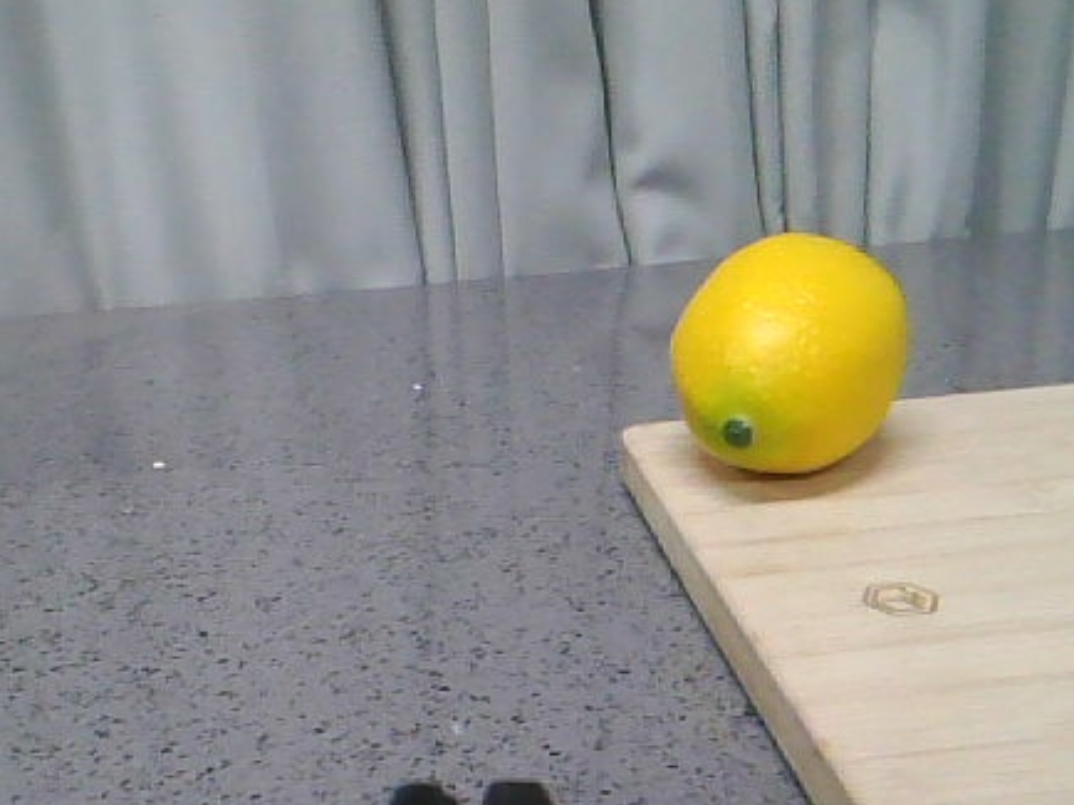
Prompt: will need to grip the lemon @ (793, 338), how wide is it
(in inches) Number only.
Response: 2.6

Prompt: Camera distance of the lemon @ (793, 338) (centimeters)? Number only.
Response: 33.2

